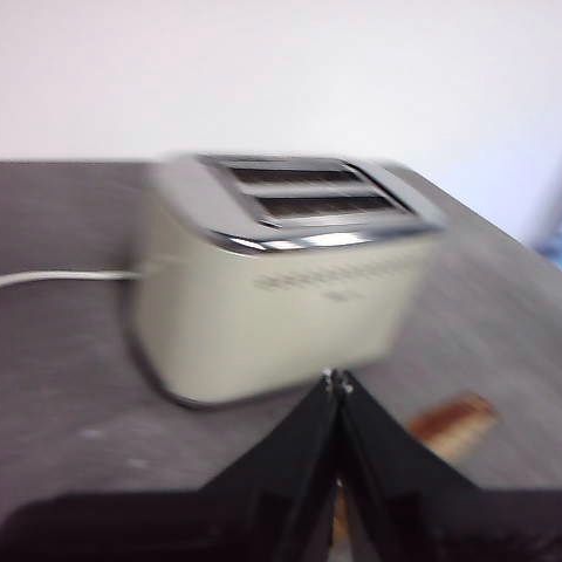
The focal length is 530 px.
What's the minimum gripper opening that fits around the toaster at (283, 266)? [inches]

Approx. 9.7 in.

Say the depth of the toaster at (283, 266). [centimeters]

Approx. 38.0 cm.

